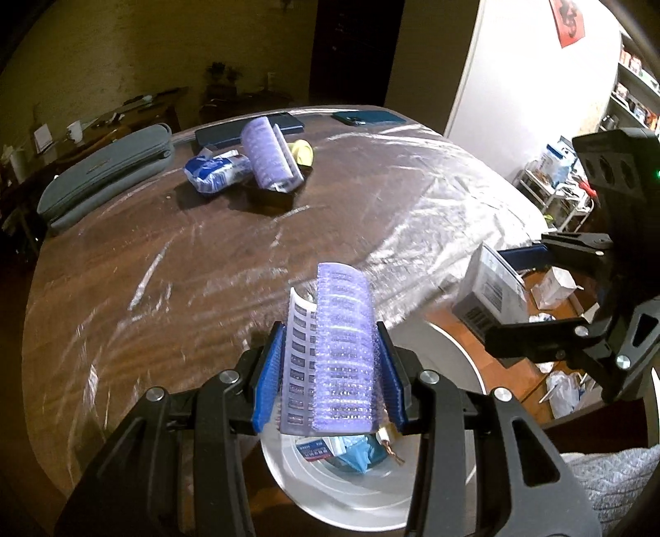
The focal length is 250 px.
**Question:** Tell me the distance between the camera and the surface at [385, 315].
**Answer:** About 161 mm.

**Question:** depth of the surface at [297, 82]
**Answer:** About 1427 mm.

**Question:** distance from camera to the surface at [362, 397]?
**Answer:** About 74 mm.

